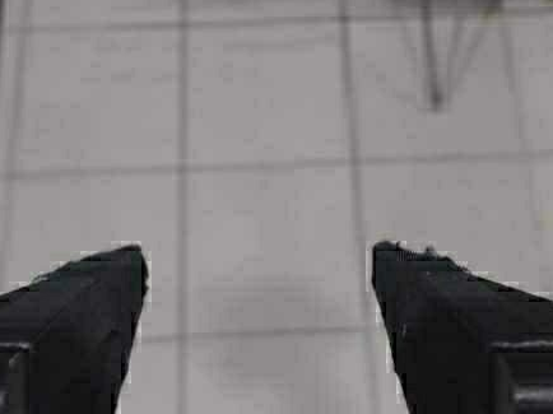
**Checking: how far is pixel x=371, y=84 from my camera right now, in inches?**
58.6 inches

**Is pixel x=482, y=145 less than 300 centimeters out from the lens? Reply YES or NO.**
YES

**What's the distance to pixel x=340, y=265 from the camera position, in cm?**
135.6 centimeters

